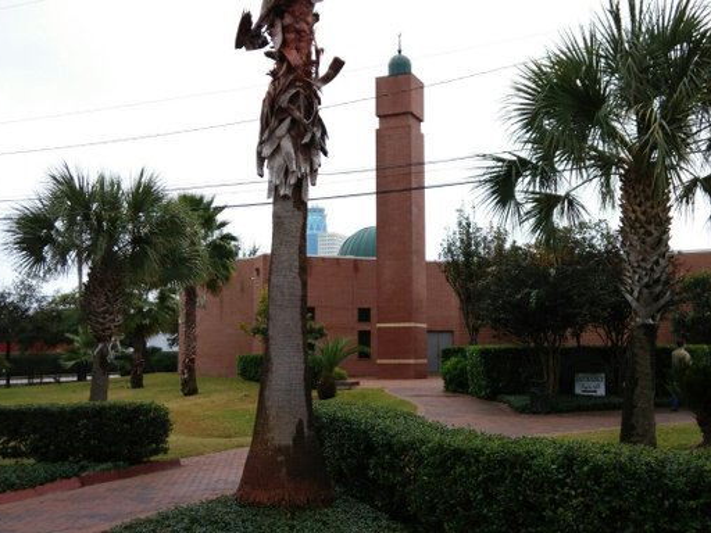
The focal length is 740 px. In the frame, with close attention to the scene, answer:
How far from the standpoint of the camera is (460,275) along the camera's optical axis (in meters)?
29.8

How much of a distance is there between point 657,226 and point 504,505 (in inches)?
250

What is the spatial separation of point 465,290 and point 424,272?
4.06m

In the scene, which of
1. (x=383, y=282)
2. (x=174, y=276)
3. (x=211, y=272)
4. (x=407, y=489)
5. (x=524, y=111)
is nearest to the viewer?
(x=407, y=489)

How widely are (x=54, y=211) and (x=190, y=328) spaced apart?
14117 mm

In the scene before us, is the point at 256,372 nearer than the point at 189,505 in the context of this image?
No

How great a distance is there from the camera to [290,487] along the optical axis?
7.56m

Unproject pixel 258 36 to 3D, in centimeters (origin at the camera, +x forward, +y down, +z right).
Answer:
(875, -271, -114)

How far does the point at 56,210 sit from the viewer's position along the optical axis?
47.7ft

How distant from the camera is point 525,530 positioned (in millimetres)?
5803

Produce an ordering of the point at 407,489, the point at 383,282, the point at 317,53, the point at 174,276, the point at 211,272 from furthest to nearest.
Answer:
1. the point at 383,282
2. the point at 211,272
3. the point at 174,276
4. the point at 317,53
5. the point at 407,489

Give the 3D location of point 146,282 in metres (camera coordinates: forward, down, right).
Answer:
(16.69, 0.36, -4.68)

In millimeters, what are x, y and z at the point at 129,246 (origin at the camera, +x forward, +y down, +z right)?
(15131, -408, -4576)

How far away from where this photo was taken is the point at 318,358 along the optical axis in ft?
79.2

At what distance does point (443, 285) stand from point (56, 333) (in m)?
26.0

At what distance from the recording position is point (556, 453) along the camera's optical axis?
576 centimetres

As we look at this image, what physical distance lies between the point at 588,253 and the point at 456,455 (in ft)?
46.8

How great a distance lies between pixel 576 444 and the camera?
5988 millimetres

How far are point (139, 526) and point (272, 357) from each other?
6.86ft

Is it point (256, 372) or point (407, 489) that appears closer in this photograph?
point (407, 489)

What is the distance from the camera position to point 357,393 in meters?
24.3

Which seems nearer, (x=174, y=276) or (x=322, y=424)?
(x=322, y=424)

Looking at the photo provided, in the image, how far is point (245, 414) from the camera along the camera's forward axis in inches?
850
